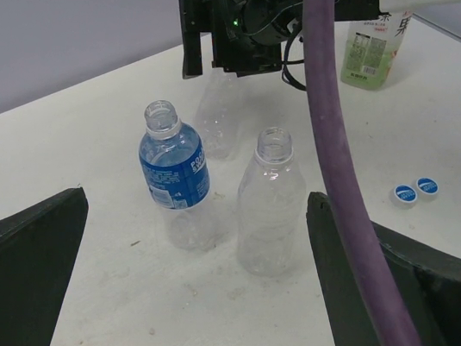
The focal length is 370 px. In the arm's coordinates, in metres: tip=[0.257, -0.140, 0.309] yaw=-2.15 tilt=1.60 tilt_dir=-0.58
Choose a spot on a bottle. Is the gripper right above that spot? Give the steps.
Bottle: pixel (171, 145)
Where the gripper would land: below the image
Error right in the image ≈ -0.035 m
Error up in the image ≈ 0.141 m
Image right, in the arm's axes = (cos(yaw), sin(yaw)) = (cos(-2.15), sin(-2.15)) = (-0.547, -0.837)
Image up, in the arm's axes = (-sin(yaw), cos(yaw)) = (0.837, -0.547)
Move = error right · image right + error up · image up = -0.035 · (-0.547, -0.837) + 0.141 · (0.837, -0.547) = (0.137, -0.048) m
Target = tip + move = (0.257, -0.140) + (0.137, -0.048) = (0.394, -0.188) m
Length of the move = √(0.137² + (-0.048)²) = 0.145 m
Lined up (within 0.02 m)? 0.145 ≥ 0.02, so no
